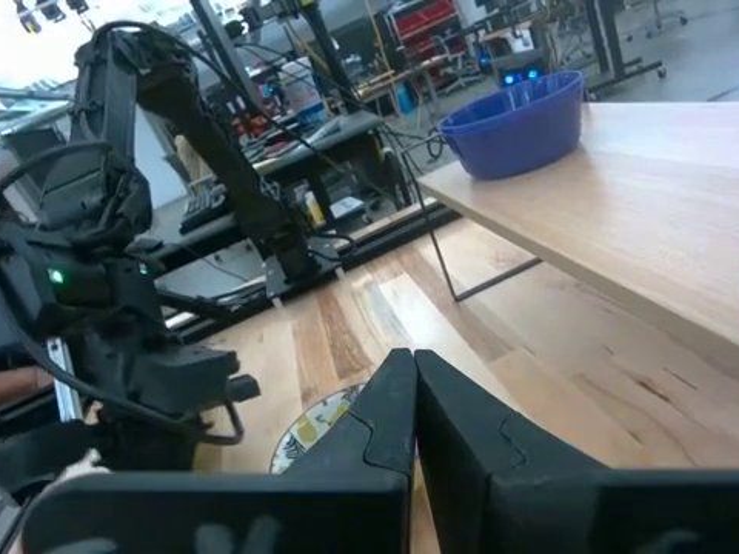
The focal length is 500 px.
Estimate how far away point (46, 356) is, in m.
0.301
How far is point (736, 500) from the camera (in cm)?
3.5
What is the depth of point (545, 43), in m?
4.262
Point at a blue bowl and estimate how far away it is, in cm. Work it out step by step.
Location: (510, 133)
Edges: (456, 153), (581, 105)
Size in the image = √((581 − 456)² + (153 − 105)²) = 134 px
True size ≈ 10.0 cm
Depth = focal length × true size / size in the image = 500 × 10.0 / 134 = 37.3 cm
